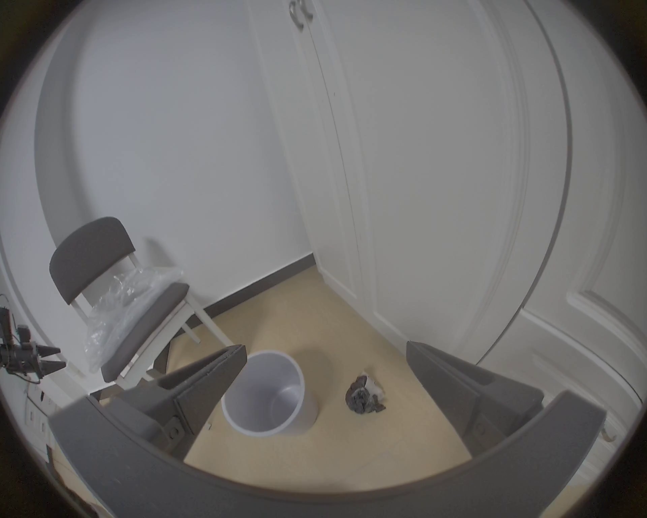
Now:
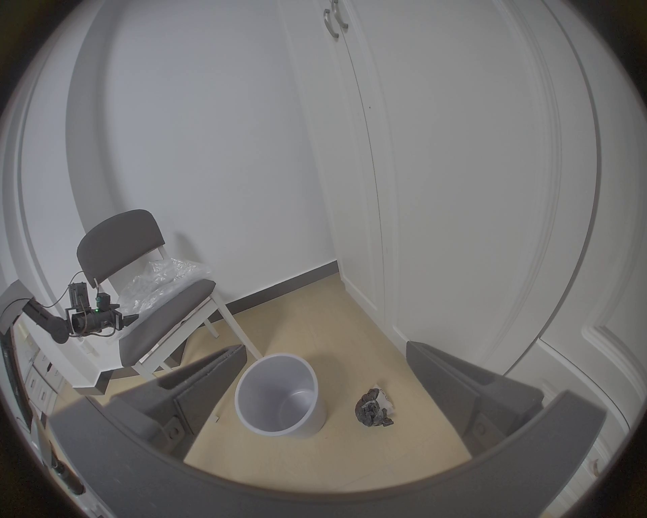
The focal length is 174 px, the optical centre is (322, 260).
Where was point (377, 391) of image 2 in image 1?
[365, 377]
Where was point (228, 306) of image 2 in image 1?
[207, 309]
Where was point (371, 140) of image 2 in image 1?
[339, 126]
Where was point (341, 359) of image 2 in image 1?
[326, 351]
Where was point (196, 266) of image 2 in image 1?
[168, 271]
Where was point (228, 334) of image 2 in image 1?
[211, 338]
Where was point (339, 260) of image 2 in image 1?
[315, 252]
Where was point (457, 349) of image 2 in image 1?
[439, 329]
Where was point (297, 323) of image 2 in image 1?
[278, 320]
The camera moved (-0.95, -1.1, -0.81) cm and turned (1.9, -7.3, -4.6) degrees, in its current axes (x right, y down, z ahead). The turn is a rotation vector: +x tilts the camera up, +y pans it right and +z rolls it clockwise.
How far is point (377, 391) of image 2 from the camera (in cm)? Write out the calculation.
Same point in image 1: (365, 377)
Lens distortion: too large to triangulate
Depth: about 38.1 cm
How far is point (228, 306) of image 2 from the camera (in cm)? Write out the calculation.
Same point in image 1: (207, 309)
Lens distortion: too large to triangulate
Depth: about 100.5 cm
